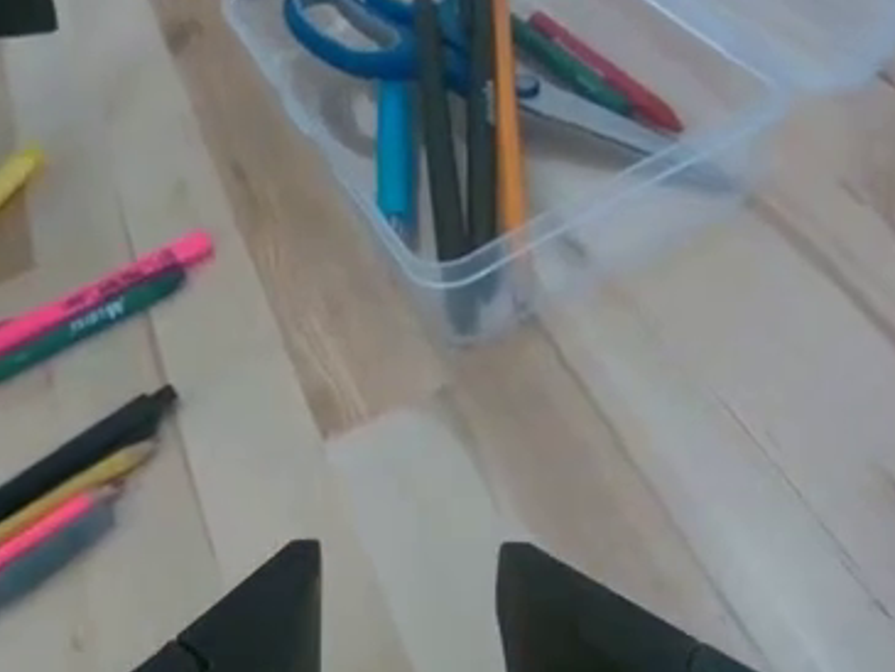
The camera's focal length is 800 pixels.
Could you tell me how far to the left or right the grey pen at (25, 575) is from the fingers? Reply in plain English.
Measured left/right from the fingertips, the grey pen at (25, 575) sits 4.5 in to the left.
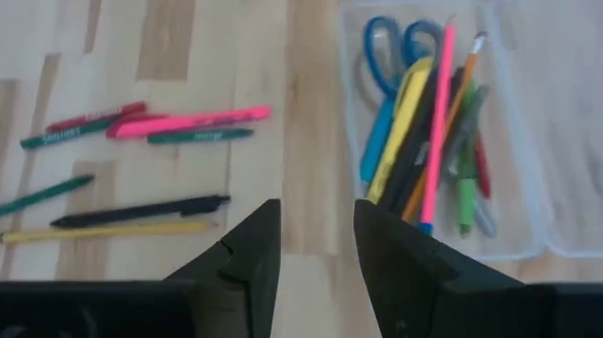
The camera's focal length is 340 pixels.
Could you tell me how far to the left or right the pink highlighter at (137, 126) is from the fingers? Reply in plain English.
Measured left/right from the fingertips, the pink highlighter at (137, 126) sits 5.4 in to the left.
